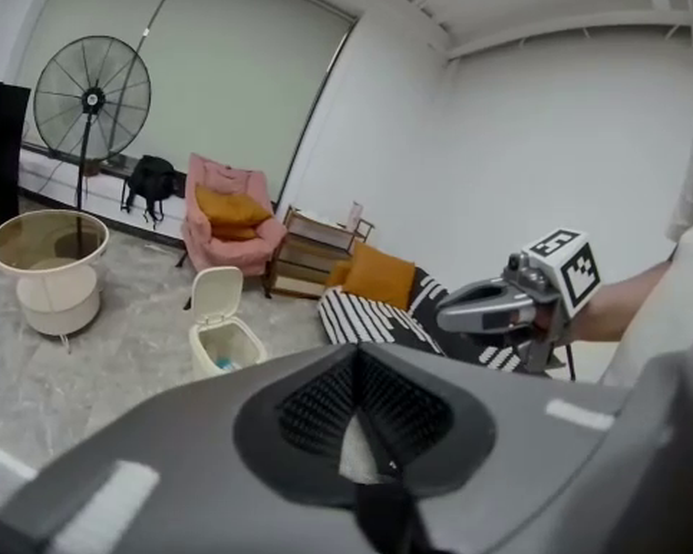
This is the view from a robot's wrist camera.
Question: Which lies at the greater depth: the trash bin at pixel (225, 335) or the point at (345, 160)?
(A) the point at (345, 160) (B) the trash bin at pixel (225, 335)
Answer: A

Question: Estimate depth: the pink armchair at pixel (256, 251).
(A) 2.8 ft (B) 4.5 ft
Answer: B

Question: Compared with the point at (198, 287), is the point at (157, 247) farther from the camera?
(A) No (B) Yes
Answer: B

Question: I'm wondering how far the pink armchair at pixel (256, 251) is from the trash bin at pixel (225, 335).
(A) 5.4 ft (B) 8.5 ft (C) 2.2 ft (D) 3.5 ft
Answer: C

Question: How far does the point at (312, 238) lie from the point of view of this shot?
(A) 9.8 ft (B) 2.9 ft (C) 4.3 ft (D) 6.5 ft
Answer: D

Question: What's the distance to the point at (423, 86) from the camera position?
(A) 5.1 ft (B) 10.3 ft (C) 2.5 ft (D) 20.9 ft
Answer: A

